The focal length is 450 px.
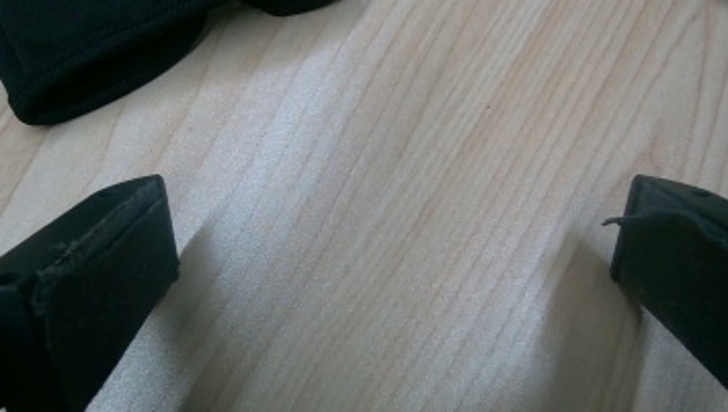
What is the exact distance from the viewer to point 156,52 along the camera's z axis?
0.367ft

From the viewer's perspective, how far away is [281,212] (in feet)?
0.329

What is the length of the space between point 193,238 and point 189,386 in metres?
0.030

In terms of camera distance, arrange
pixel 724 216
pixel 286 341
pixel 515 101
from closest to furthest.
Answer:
pixel 724 216 < pixel 286 341 < pixel 515 101

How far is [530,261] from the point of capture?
9.7cm

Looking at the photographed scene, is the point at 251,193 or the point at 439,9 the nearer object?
the point at 251,193

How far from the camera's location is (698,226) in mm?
66

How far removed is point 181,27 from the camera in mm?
113

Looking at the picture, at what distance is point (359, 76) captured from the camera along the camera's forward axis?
4.51 inches

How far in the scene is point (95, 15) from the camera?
108mm

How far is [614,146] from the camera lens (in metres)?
0.108

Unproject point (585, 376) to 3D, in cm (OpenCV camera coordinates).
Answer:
(4.4, 3.4, 8.9)

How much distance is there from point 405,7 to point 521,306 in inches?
3.37

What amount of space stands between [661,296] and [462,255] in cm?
3.7

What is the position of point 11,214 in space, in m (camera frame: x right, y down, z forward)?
(-0.080, 0.002, 0.099)

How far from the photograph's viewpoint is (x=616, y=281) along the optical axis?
0.095m

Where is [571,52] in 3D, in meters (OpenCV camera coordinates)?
(0.056, -0.042, 0.119)

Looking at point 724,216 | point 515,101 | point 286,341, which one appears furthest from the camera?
point 515,101

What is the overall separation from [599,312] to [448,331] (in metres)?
0.033

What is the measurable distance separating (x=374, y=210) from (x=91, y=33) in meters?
0.081

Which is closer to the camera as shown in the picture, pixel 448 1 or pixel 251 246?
pixel 251 246

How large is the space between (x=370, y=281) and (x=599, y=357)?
0.049m
